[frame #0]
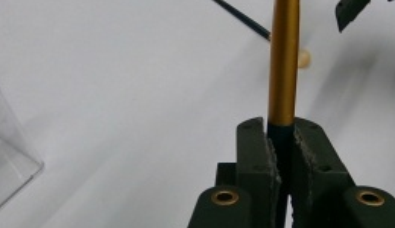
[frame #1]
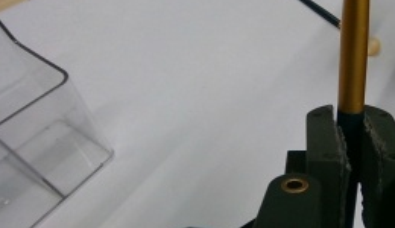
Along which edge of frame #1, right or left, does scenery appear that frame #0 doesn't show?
left
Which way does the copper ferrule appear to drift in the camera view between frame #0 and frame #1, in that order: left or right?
right
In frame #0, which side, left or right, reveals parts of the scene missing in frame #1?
right
